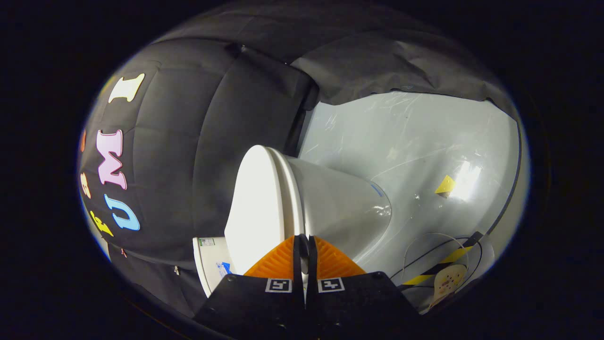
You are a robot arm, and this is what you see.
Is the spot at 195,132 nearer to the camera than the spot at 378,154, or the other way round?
The spot at 378,154, by the look of it.
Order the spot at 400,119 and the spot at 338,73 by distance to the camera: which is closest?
The spot at 400,119 sits closer.
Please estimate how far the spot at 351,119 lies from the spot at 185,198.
They're about 899 mm apart.
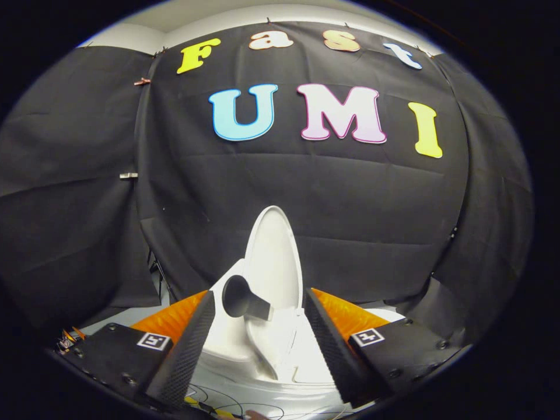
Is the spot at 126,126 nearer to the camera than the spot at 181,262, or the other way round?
The spot at 126,126, by the look of it.
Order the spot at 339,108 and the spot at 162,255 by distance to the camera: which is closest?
The spot at 339,108 sits closer.
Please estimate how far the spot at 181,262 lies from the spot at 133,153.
They're about 843 mm apart.
